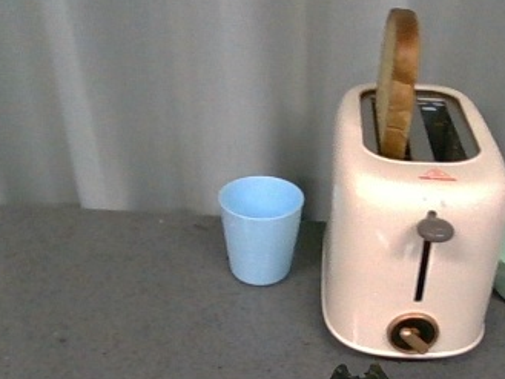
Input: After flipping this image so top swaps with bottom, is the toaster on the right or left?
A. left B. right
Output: B
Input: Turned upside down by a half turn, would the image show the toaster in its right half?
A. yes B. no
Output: B
